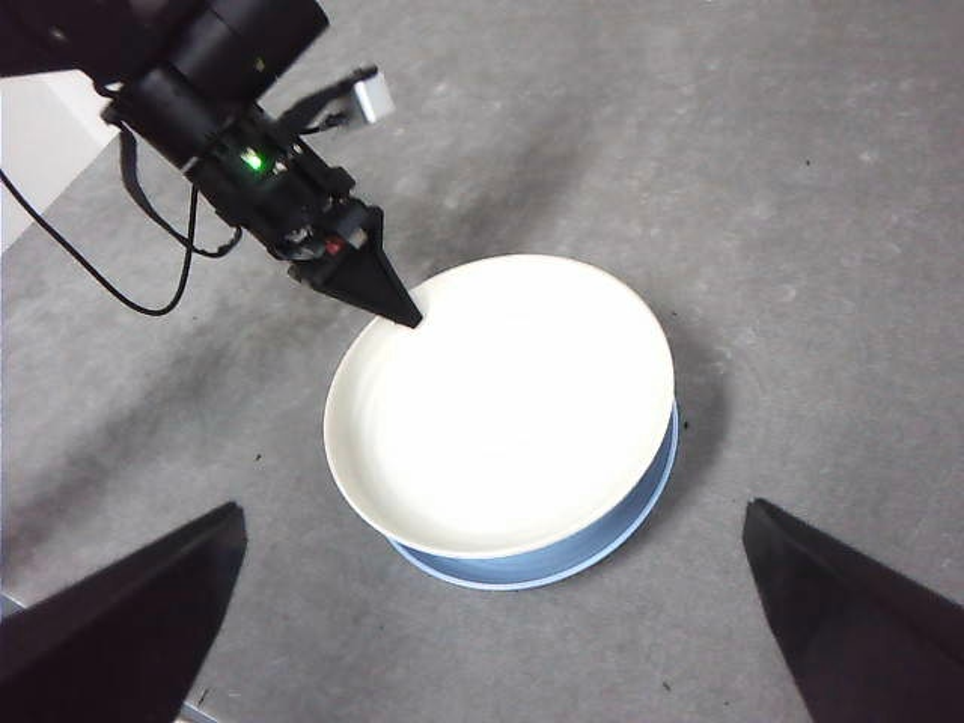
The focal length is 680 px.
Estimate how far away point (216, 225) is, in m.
0.68
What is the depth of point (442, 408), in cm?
42.1
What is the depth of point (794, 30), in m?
0.60
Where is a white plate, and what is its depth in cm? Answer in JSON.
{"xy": [505, 399], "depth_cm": 41.4}
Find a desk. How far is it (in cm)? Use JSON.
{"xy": [814, 226], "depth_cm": 47.4}
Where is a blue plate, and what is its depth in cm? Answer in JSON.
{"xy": [634, 518], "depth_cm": 36.0}
